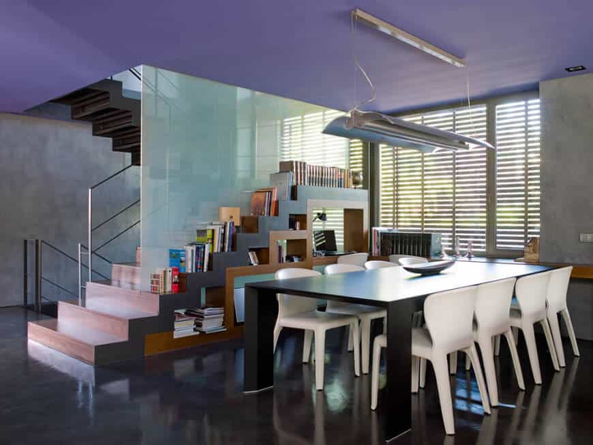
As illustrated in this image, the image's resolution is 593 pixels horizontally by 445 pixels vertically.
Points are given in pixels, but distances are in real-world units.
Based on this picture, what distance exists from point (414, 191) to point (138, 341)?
13.8 ft

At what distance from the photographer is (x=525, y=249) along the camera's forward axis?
5805 millimetres

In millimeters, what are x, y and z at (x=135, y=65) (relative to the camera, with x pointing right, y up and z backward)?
(-1550, 1514, -4973)

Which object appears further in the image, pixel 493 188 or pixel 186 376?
pixel 493 188

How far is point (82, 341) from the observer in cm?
452

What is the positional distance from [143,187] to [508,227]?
13.9 ft

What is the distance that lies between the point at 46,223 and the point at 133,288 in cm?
313

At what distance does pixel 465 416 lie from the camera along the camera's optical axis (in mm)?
3178

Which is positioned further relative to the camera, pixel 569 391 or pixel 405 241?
pixel 405 241

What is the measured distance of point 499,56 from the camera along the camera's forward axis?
186 inches

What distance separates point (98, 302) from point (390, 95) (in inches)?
161

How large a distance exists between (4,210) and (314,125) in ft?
14.8

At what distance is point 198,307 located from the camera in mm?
5094

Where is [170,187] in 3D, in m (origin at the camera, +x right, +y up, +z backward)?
(-1.25, 0.35, -5.12)

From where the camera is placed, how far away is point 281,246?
6066mm

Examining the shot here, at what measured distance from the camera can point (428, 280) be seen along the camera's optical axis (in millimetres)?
3992

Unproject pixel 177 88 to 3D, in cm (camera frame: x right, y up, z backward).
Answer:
(-121, 136, -525)

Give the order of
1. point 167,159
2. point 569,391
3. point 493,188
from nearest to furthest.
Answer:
1. point 569,391
2. point 167,159
3. point 493,188

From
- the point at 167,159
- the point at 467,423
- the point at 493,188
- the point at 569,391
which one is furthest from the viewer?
the point at 493,188

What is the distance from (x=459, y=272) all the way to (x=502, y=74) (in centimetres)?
224

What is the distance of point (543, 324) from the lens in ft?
14.0

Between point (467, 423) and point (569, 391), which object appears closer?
point (467, 423)

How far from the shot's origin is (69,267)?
7902mm
